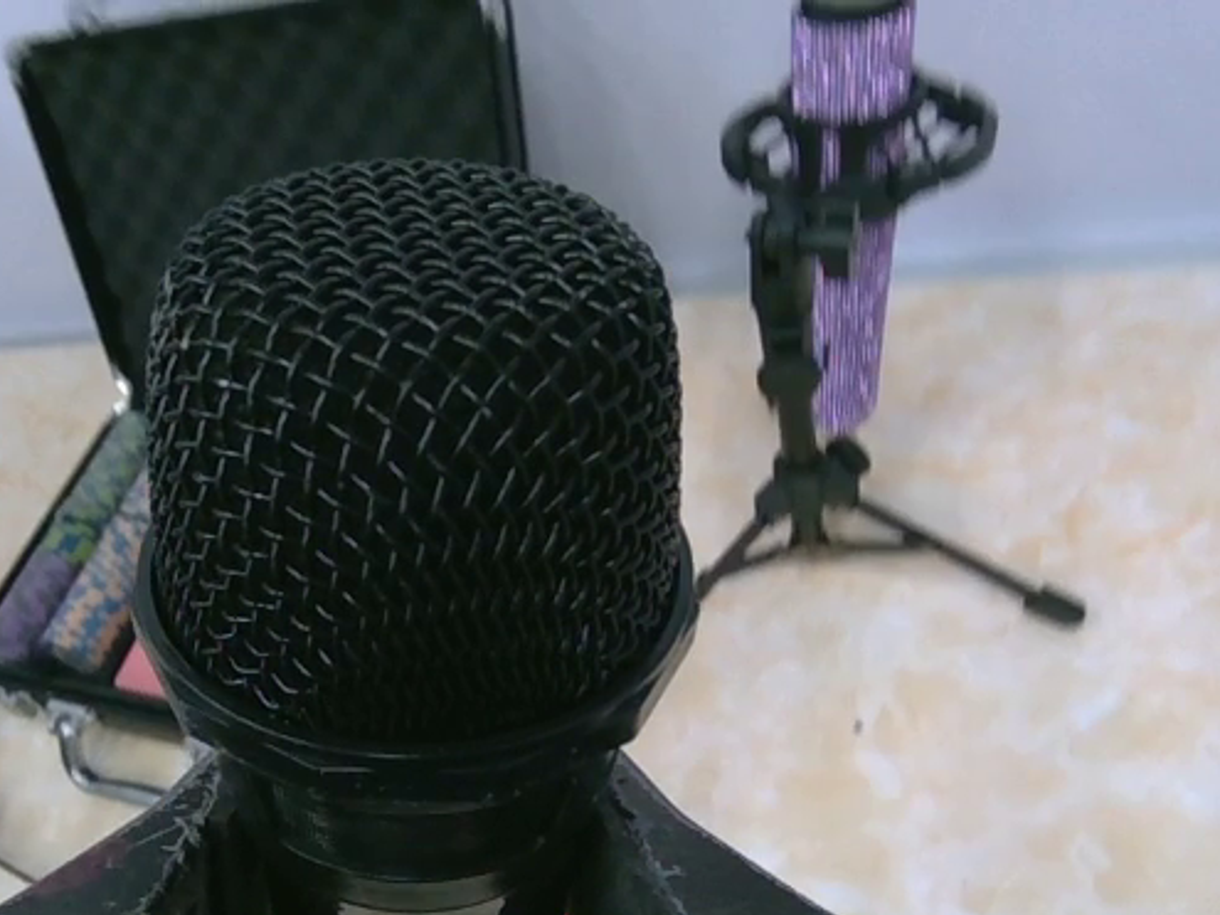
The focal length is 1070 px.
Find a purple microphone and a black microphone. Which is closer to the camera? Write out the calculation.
Purple microphone: pixel (829, 80), depth: about 37.4 cm
Black microphone: pixel (415, 585), depth: about 7.5 cm
Compare the depths: 7.5 < 37.4
Closer to the camera: black microphone
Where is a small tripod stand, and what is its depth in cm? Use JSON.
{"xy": [799, 235], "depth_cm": 35.3}
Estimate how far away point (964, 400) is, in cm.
52.6
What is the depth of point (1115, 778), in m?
0.407
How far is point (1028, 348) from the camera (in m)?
0.532
